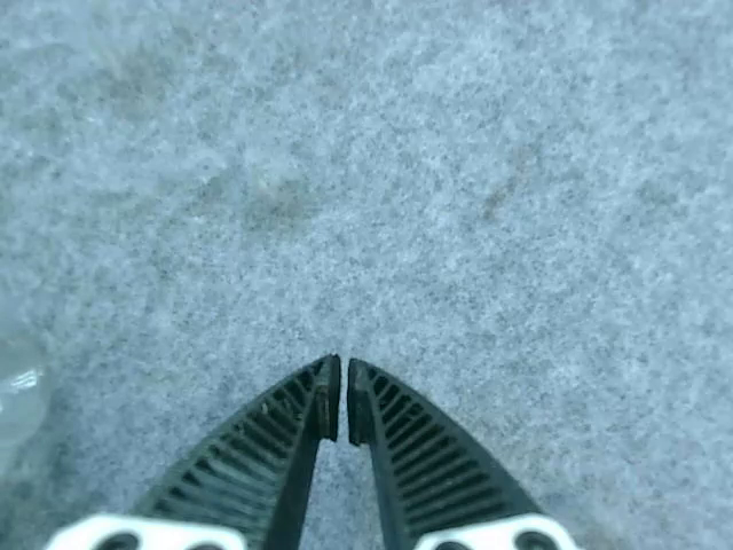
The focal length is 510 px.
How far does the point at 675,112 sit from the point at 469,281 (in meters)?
0.07

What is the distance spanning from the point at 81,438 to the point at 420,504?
0.10m

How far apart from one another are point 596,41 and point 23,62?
167 mm

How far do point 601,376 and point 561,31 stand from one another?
3.80 inches

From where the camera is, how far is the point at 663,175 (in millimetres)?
140

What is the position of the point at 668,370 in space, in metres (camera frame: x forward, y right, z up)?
(0.133, 0.074, -0.024)

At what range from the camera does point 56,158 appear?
14.9 centimetres

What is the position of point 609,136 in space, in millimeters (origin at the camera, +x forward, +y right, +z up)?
(142, 63, 38)

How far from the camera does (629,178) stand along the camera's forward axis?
14.1 cm

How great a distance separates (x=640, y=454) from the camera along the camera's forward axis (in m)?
0.13

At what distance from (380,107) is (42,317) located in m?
0.11

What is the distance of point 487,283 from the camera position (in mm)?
139

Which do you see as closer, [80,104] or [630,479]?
[630,479]

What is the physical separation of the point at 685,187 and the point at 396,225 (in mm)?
78

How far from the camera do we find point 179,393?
0.14m

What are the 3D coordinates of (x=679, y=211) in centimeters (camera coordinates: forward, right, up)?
(13.9, 8.0, 1.7)

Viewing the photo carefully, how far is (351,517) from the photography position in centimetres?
13.2

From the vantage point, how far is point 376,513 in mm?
132

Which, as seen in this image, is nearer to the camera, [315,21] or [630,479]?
[630,479]

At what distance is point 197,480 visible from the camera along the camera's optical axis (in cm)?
8.7
